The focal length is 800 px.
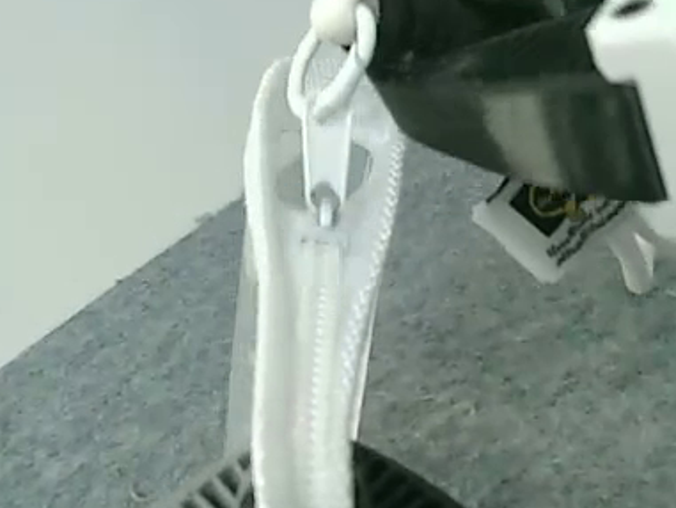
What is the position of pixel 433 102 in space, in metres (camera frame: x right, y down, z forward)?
(0.017, -0.027, 0.147)

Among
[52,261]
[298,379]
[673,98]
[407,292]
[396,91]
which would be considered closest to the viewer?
[673,98]

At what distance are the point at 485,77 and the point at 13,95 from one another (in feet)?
1.24

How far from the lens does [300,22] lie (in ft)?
1.68

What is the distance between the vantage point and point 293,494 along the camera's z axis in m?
0.12

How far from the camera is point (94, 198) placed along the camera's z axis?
1.597ft

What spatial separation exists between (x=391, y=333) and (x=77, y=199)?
23.0 cm

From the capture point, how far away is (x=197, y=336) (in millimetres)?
400

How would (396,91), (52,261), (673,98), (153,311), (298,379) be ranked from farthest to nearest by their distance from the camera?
(52,261) > (153,311) > (396,91) > (298,379) > (673,98)

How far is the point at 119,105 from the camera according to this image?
477mm

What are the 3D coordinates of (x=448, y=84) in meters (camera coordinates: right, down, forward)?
(0.019, -0.029, 0.142)

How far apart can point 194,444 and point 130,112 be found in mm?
219

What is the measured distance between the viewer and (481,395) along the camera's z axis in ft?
1.01

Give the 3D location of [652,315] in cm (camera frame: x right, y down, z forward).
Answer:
(12.2, 2.4, 30.6)

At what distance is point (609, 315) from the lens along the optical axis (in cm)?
31.4

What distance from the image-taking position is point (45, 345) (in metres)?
0.45

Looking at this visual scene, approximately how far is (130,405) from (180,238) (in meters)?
0.12

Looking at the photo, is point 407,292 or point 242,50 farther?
point 242,50

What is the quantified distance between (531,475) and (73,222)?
1.052 ft

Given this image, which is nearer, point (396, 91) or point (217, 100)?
point (396, 91)

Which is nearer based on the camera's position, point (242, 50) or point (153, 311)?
point (153, 311)

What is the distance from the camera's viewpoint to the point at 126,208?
49.6 centimetres
